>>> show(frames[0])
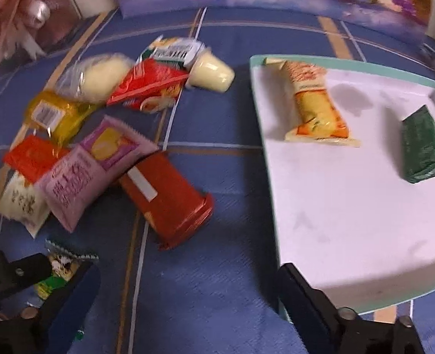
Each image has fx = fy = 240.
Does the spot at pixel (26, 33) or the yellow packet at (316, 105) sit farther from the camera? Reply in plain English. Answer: Between the spot at pixel (26, 33) and the yellow packet at (316, 105), the one lying at greater depth is the spot at pixel (26, 33).
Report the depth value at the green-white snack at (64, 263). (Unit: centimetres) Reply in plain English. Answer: The camera is separated from the green-white snack at (64, 263) by 15.1cm.
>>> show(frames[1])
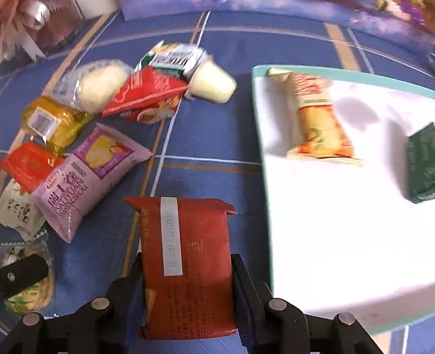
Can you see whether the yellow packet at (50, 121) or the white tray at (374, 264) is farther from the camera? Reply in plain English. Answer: Seen from the camera, of the yellow packet at (50, 121) and the white tray at (374, 264) the further one is the yellow packet.
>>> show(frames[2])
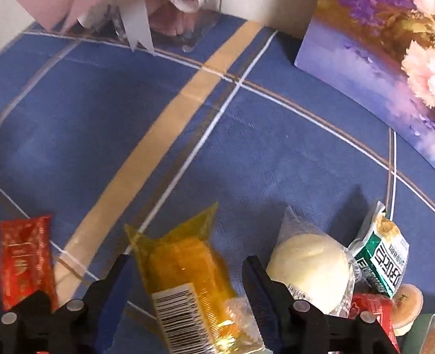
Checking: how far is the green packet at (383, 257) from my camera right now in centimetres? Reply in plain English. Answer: From the look of it, the green packet at (383, 257) is 14.7cm from the camera.
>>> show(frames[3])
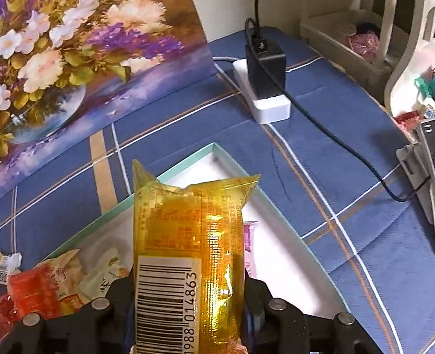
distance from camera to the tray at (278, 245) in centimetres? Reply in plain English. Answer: Looking through the camera, the tray at (278, 245) is about 22.8cm away.
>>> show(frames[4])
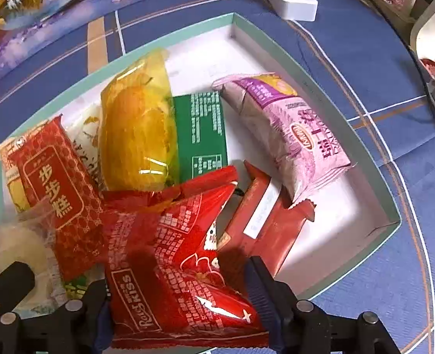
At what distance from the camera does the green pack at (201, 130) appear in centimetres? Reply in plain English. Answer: The camera's distance to the green pack at (201, 130) comes out to 15.3cm.
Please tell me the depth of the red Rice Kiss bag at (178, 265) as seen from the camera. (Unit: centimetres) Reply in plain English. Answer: The camera's distance to the red Rice Kiss bag at (178, 265) comes out to 8.4cm.
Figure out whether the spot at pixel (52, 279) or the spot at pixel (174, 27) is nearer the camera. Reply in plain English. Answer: Of the spot at pixel (174, 27) and the spot at pixel (52, 279), the camera is closer to the spot at pixel (52, 279).
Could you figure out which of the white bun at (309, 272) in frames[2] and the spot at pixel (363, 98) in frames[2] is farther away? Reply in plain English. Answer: Of the pair the white bun at (309, 272) in frames[2] and the spot at pixel (363, 98) in frames[2], the one farther out is the spot at pixel (363, 98) in frames[2].
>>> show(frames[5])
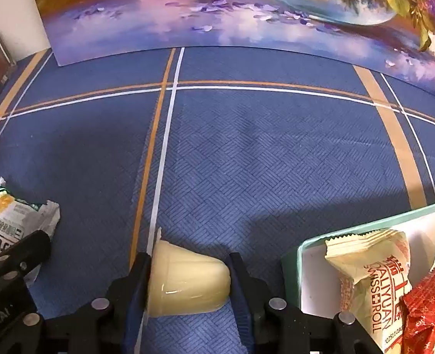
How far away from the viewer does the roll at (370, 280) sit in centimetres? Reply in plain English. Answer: The depth of the roll at (370, 280) is 8.0cm.
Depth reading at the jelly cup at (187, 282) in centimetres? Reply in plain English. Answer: The scene depth at the jelly cup at (187, 282) is 9.5cm.
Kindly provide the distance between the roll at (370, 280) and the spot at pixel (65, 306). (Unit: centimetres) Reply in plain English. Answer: distance from the roll at (370, 280) to the spot at pixel (65, 306) is roughly 16.5cm
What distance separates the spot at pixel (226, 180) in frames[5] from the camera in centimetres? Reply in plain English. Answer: Along the camera's viewing axis, the spot at pixel (226, 180) in frames[5] is 14.8cm out.
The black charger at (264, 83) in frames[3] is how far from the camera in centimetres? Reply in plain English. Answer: From the look of it, the black charger at (264, 83) in frames[3] is 26.6cm from the camera.
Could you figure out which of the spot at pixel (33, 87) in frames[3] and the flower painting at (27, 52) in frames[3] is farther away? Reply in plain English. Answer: Between the spot at pixel (33, 87) in frames[3] and the flower painting at (27, 52) in frames[3], the more distant from the lens is the spot at pixel (33, 87) in frames[3].
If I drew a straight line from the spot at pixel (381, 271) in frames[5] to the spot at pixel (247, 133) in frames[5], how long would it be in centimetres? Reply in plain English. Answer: The distance of the spot at pixel (381, 271) in frames[5] from the spot at pixel (247, 133) in frames[5] is about 12.2cm.
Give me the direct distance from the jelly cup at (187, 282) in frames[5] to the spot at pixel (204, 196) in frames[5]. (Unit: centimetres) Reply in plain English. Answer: Going straight from the jelly cup at (187, 282) in frames[5] to the spot at pixel (204, 196) in frames[5] covers 5.8cm.
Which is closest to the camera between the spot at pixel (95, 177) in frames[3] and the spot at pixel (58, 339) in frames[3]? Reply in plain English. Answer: Depth-wise, of the spot at pixel (95, 177) in frames[3] and the spot at pixel (58, 339) in frames[3], the nearer is the spot at pixel (58, 339) in frames[3].
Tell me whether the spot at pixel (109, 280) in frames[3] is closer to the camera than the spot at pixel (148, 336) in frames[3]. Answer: Nope
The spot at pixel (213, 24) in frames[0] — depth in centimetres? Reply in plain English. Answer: Along the camera's viewing axis, the spot at pixel (213, 24) in frames[0] is 30.5cm out.
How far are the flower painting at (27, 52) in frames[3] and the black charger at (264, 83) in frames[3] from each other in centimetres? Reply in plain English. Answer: Taking depth into account, the flower painting at (27, 52) in frames[3] and the black charger at (264, 83) in frames[3] are 32.5cm apart.
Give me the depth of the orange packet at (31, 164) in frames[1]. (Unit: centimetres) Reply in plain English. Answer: The orange packet at (31, 164) in frames[1] is at a depth of 19.8cm.
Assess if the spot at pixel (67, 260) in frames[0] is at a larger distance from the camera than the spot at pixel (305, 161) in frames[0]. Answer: Nope
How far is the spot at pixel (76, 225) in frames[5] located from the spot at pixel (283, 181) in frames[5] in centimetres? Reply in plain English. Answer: Measured point to point, the spot at pixel (76, 225) in frames[5] and the spot at pixel (283, 181) in frames[5] are 13.8cm apart.
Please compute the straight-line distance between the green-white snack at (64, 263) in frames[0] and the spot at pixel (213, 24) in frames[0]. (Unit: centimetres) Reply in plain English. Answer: In the real scene, the green-white snack at (64, 263) in frames[0] and the spot at pixel (213, 24) in frames[0] are separated by 35.6cm, point to point.
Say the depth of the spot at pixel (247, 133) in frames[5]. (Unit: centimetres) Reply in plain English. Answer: The spot at pixel (247, 133) in frames[5] lies at roughly 16.6cm from the camera.
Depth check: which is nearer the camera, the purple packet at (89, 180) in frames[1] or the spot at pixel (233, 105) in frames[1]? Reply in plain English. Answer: Between the spot at pixel (233, 105) in frames[1] and the purple packet at (89, 180) in frames[1], the nearer to the camera turns out to be the purple packet at (89, 180) in frames[1].
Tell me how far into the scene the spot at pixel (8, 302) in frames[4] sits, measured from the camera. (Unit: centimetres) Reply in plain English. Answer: From where the picture was taken, the spot at pixel (8, 302) in frames[4] is about 6.9cm away.
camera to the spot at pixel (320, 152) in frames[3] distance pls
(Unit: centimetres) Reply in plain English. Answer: Relative to the camera, the spot at pixel (320, 152) in frames[3] sits at a depth of 27.6cm.
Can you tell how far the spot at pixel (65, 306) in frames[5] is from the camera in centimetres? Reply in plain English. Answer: The photo places the spot at pixel (65, 306) in frames[5] at a depth of 10.7cm.
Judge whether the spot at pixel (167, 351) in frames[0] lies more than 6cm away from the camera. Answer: Yep
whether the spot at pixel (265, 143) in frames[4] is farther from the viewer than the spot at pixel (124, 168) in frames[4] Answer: Yep
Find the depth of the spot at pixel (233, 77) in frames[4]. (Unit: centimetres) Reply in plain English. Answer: The photo places the spot at pixel (233, 77) in frames[4] at a depth of 15.8cm.
